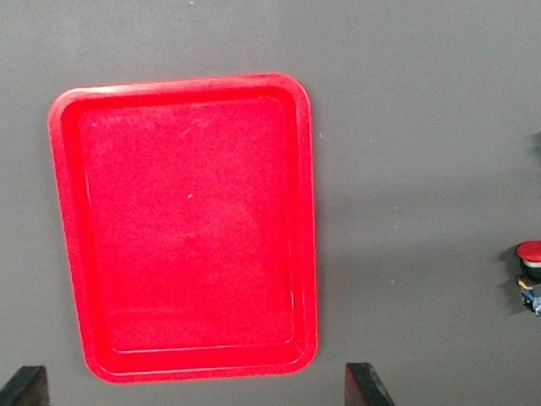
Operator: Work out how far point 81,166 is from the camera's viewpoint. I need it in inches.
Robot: Close to 20.9 in.
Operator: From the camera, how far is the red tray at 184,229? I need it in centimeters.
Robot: It's 55.9 cm away.
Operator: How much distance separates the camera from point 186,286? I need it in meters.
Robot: The camera is 0.575 m from point 186,286.
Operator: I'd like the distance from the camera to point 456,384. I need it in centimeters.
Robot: Estimated at 63.2 cm.
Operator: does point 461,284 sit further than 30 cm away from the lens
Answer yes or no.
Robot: yes
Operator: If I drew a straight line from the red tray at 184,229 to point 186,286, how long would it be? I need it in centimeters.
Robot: 6.7 cm
